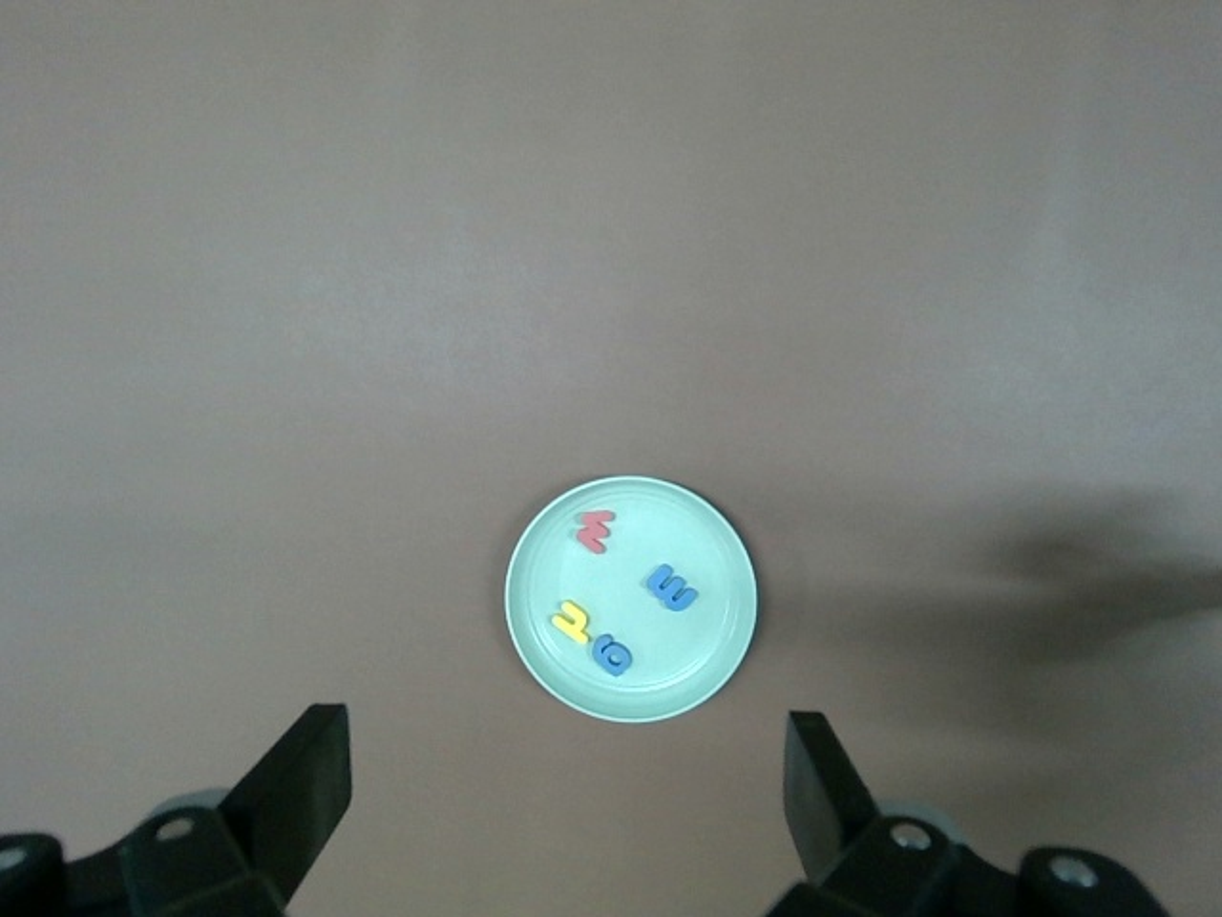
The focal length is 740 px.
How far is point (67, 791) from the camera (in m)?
0.656
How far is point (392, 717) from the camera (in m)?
0.631
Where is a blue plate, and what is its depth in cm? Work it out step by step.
Position in the image: (631, 583)
Edges: (506, 598), (755, 598)
Size in pixels = 755 − 506 = 249 px
Physical size ≈ 19.7 cm
Distance from the camera = focal length × physical size ÷ size in pixels = 740 × 19.7 ÷ 249 = 58.5 cm
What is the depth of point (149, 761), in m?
0.648
